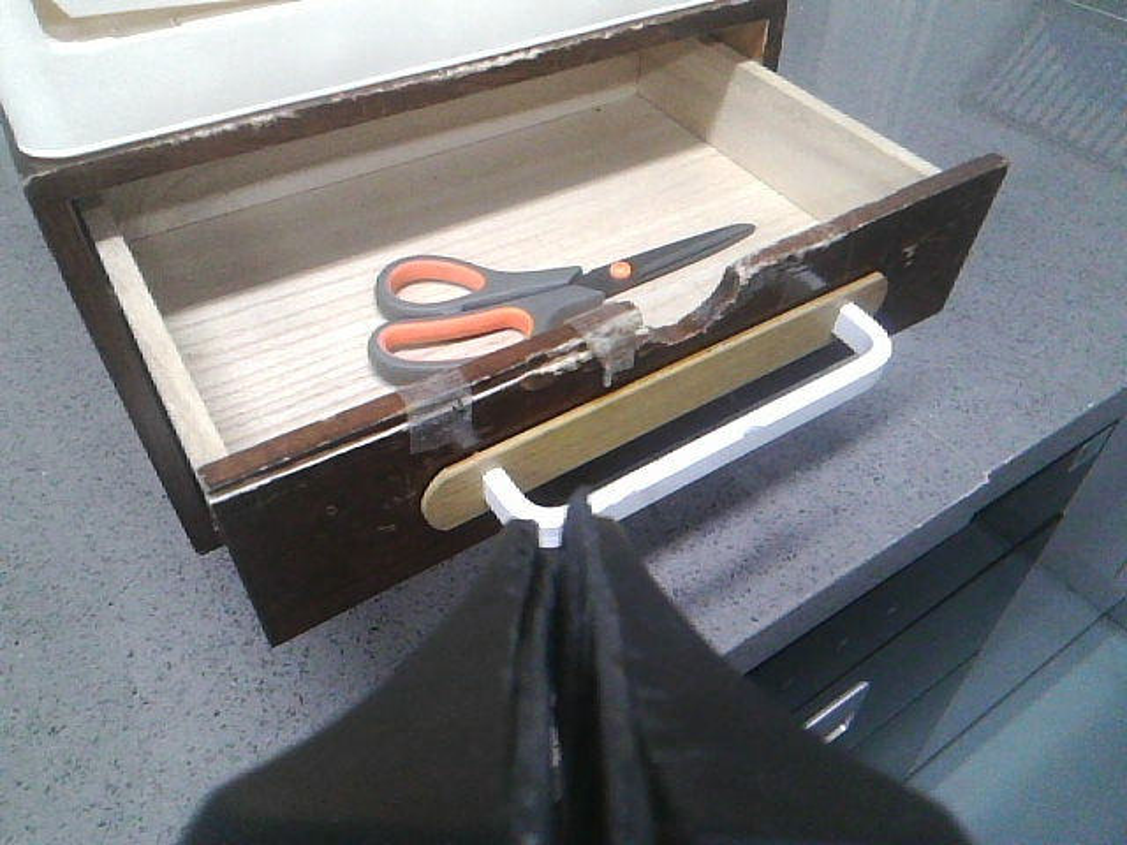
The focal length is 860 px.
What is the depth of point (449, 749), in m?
0.064
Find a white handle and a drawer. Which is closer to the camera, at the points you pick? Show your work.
White handle: at (691, 462), depth ≈ 27.4 cm
Drawer: at (220, 250), depth ≈ 40.3 cm
Comparison: 27.4 < 40.3
Closer: white handle
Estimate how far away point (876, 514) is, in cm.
44.0
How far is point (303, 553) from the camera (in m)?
0.249
